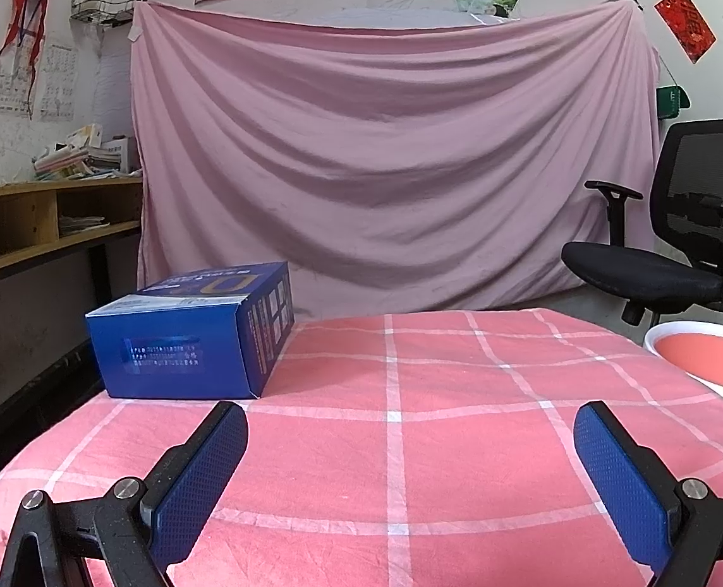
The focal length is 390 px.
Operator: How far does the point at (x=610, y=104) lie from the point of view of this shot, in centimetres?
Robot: 102.4 centimetres
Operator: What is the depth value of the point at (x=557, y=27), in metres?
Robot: 0.980 metres
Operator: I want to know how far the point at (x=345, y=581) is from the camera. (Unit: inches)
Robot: 4.8 inches
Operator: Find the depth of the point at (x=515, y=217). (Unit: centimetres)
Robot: 114.2 centimetres
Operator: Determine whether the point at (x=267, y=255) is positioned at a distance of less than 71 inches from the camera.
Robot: yes
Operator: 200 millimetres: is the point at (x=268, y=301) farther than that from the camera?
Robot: yes
